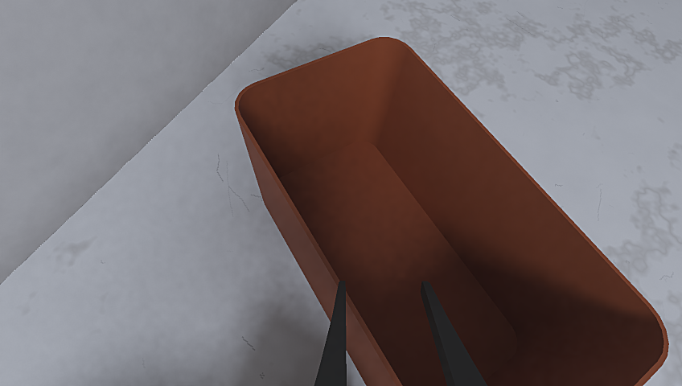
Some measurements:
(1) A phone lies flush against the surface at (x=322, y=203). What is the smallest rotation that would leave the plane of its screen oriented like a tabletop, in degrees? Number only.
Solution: 0
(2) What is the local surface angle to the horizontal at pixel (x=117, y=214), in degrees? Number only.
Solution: 0
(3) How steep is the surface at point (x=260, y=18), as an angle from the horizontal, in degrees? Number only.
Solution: 90
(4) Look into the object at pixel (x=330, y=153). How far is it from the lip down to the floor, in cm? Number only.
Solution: 10.7
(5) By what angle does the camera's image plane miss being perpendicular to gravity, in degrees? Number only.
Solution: 26
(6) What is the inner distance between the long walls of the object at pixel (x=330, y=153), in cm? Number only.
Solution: 10.7
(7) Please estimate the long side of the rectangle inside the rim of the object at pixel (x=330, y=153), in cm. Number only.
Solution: 20.1
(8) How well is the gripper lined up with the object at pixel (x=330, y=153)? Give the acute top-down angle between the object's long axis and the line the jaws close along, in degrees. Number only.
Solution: 58
